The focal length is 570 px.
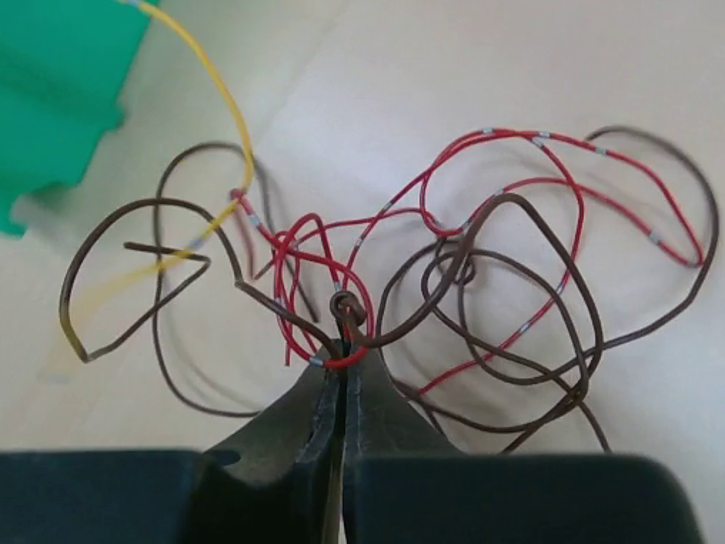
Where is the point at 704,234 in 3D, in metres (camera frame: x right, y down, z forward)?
(0.098, -0.011, 0.160)

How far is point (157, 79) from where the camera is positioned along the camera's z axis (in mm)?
232

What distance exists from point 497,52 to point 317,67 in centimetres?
6.5

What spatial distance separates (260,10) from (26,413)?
19.0cm

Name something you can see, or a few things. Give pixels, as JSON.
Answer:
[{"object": "yellow wire", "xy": [196, 39]}]

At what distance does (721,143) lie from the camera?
0.527 feet

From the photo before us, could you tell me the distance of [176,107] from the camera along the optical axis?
0.745 ft

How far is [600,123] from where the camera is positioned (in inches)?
6.79

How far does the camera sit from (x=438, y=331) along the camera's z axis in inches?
7.18

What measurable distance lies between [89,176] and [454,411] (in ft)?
0.584

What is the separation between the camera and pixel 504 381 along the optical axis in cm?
17.3

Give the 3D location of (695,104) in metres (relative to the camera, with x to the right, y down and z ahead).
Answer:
(0.098, -0.049, 0.164)

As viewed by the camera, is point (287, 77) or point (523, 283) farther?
point (287, 77)

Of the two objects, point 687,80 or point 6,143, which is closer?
point 687,80

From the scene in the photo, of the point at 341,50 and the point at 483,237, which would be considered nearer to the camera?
the point at 483,237

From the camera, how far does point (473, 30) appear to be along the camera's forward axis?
7.44 inches

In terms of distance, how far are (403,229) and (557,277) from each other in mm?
52

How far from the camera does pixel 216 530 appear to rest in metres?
0.037
